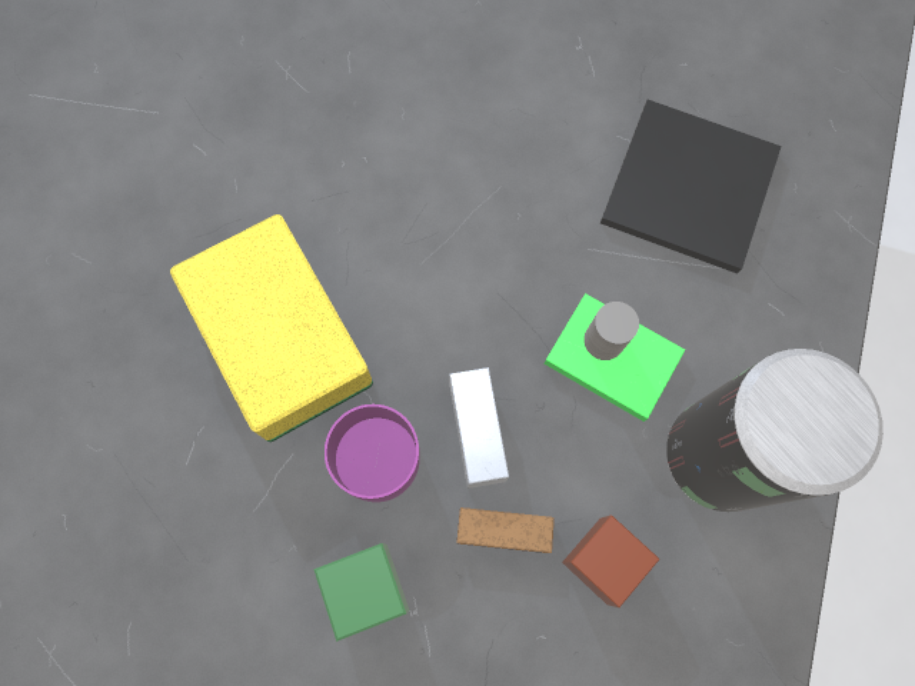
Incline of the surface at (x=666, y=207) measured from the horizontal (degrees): 0°
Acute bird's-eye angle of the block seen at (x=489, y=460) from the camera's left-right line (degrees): 80°
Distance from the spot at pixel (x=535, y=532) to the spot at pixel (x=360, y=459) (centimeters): 11 cm
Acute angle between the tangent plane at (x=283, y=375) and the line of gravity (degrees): 90°
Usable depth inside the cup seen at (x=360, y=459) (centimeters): 3 cm
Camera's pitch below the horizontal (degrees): 74°
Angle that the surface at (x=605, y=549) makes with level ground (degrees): 0°
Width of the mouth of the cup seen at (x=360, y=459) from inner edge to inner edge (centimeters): 5 cm
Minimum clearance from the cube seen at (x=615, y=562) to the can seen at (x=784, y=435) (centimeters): 4 cm
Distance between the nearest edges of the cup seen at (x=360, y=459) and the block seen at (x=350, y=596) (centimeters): 2 cm
